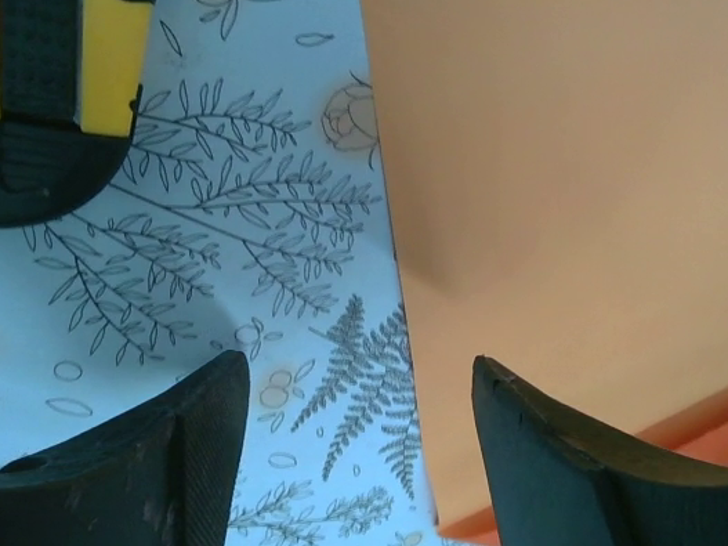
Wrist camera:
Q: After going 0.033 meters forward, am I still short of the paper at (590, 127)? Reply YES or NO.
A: YES
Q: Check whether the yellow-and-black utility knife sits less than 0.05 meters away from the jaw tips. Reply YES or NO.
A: NO
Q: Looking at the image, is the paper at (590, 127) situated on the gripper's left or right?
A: right
